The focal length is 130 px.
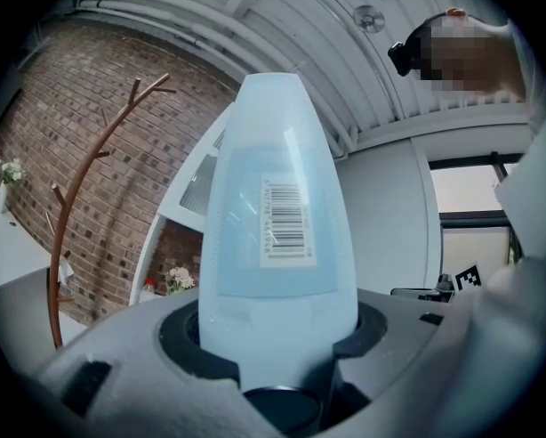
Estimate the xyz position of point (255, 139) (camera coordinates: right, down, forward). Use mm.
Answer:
(-12, -55, 84)

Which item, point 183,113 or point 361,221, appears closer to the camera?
point 183,113

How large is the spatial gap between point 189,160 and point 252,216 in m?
0.551

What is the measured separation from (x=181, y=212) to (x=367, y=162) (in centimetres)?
182.4

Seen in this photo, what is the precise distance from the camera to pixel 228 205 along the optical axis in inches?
2.82

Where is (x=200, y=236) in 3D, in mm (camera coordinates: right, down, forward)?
(-446, 108, 768)

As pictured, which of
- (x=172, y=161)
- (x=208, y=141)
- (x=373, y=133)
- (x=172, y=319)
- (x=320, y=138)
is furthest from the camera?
(x=373, y=133)

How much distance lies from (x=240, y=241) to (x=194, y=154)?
56.9 centimetres

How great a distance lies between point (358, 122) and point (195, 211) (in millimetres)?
1916

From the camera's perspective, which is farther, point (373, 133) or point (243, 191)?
point (373, 133)

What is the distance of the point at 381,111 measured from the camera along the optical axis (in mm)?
981

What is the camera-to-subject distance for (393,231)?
95.4 centimetres

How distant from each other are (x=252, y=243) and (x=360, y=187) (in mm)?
1636

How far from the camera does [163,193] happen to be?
64.4 cm

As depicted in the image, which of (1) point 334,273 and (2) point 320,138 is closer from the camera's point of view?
(1) point 334,273

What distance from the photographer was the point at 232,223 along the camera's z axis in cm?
6.9

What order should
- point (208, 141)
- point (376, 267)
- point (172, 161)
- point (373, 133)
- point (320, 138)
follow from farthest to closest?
1. point (373, 133)
2. point (376, 267)
3. point (172, 161)
4. point (208, 141)
5. point (320, 138)

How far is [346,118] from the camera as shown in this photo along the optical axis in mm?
1260

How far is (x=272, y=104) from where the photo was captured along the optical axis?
0.313ft

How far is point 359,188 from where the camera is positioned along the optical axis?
1322 mm

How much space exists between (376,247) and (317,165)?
1349 mm

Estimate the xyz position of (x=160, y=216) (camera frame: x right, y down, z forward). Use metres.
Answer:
(-0.413, -0.006, 0.410)

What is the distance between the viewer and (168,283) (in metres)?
0.545
